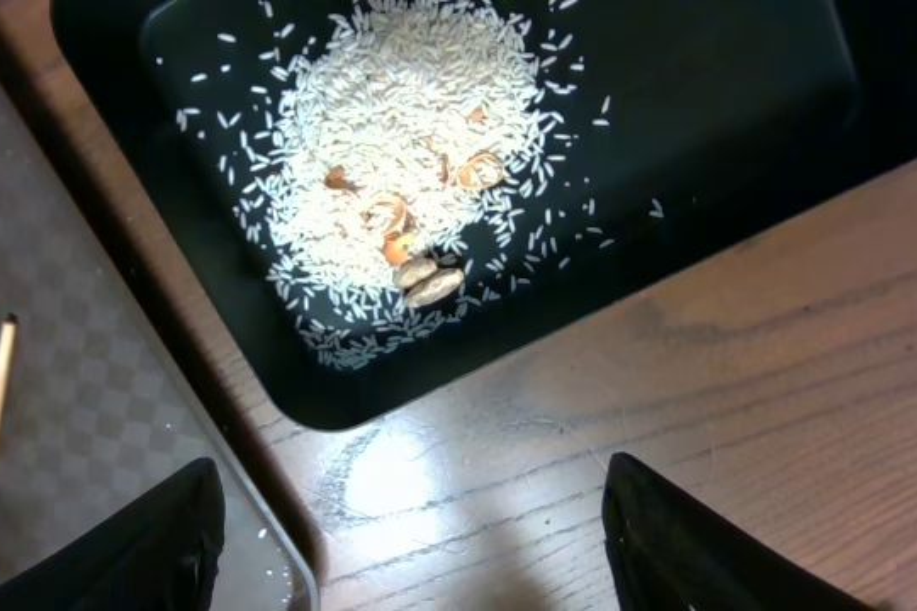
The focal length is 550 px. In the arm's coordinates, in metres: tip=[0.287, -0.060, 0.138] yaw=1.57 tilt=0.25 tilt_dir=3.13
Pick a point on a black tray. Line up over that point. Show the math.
Black tray: pixel (783, 95)
Going straight down, the gripper lands at: (403, 321)
Error right in the picture ≈ 0.151 m
Error up in the picture ≈ 0.094 m
Picture right, in the arm's axes = (cos(yaw), sin(yaw)) = (cos(1.57), sin(1.57)) = (0.001, 1.000)
Picture up, in the arm's axes = (-sin(yaw), cos(yaw)) = (-1.000, 0.001)
Move = error right × picture right + error up × picture up = 0.151 × (0.001, 1.000) + 0.094 × (-1.000, 0.001) = (-0.094, 0.151) m
Goal = tip + move = (0.287, -0.060) + (-0.094, 0.151) = (0.193, 0.091) m
Length of the move = √((-0.094)² + 0.151²) = 0.178 m
Lined up already (within 0.02 m)? 0.178 ≥ 0.02, so no
